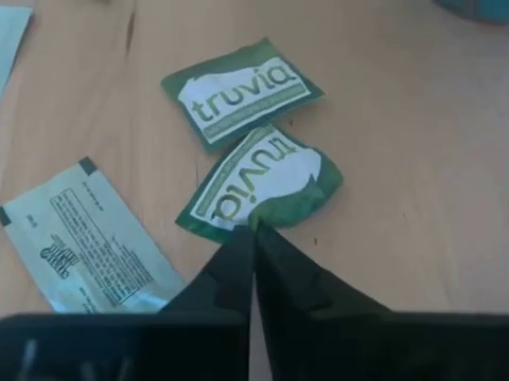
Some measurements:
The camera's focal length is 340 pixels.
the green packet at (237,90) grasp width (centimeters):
4.3
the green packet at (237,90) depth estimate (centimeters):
11.8
